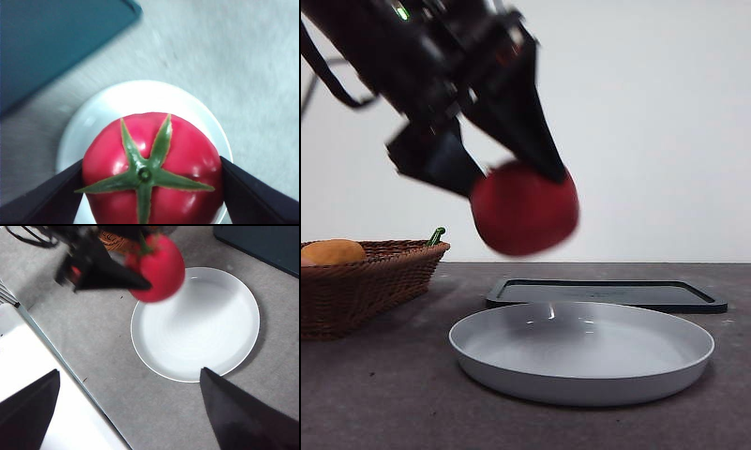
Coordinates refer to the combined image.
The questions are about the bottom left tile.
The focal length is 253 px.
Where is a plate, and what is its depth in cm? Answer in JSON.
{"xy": [210, 333], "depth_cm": 36.9}
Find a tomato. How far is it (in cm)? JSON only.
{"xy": [158, 268], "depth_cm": 27.3}
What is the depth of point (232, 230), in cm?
43.1
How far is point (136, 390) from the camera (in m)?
0.377
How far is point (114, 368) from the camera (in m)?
0.406
